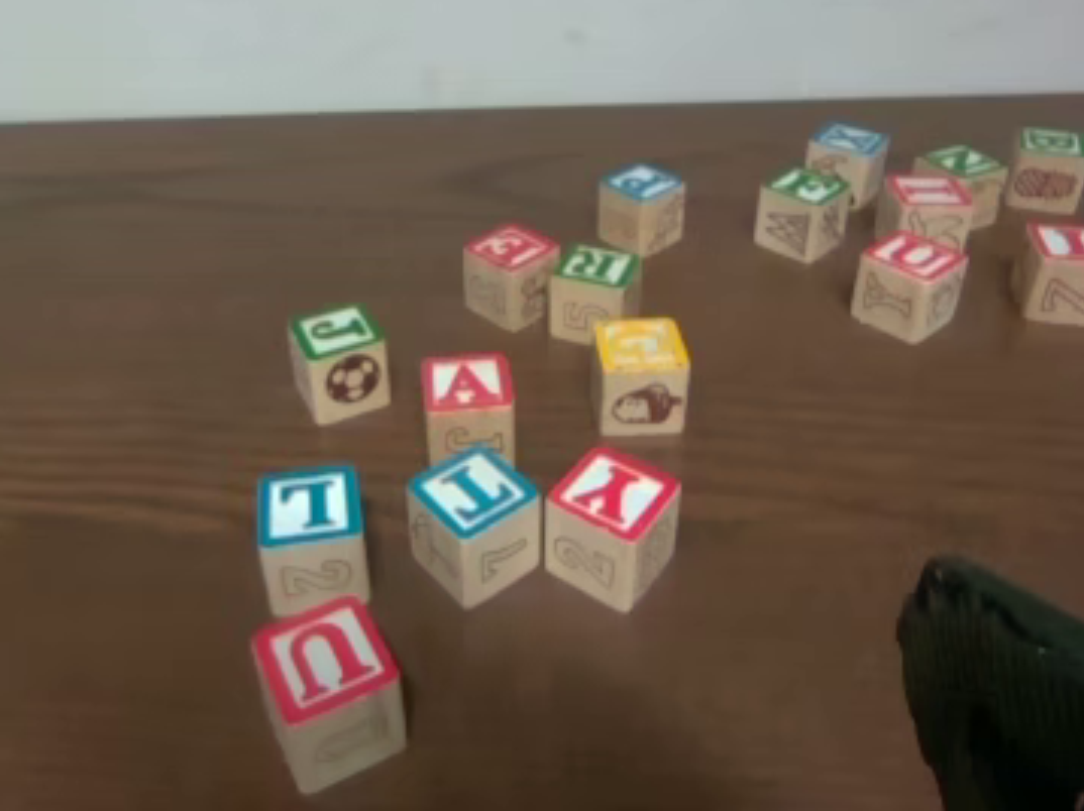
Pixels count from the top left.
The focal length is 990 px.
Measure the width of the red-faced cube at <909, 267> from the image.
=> 0.038 m.
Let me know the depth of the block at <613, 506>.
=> 0.284 m.
